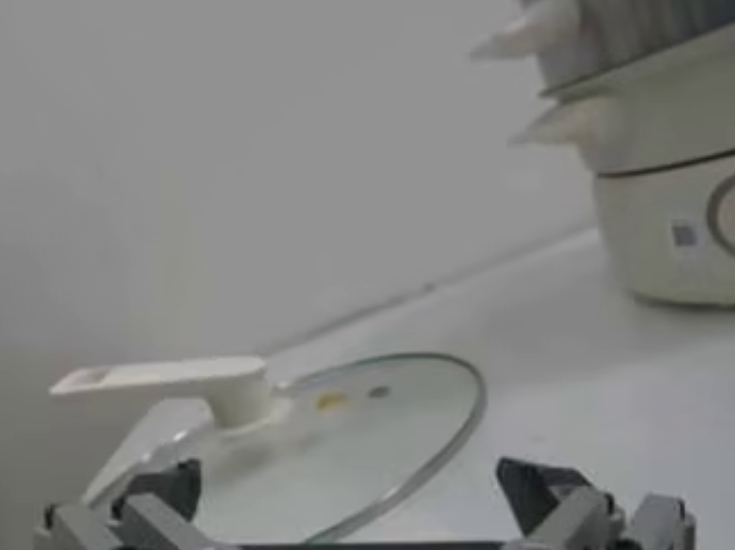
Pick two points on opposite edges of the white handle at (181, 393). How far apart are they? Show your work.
Real size ≈ 14.2 cm
Endpoints: (51, 393), (272, 393)
Size in the image = 272 - 51 = 221 px
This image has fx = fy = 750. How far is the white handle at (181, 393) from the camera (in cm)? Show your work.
Distance = focal length * real size / size in the image = 750 * 14.2 / 221 = 48.2 cm
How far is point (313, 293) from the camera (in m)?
0.802
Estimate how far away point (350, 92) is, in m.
0.761
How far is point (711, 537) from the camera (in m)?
0.250
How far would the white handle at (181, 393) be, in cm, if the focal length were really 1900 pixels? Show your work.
Distance = focal length * real size / size in the image = 1900 * 14.2 / 221 = 122.1 cm
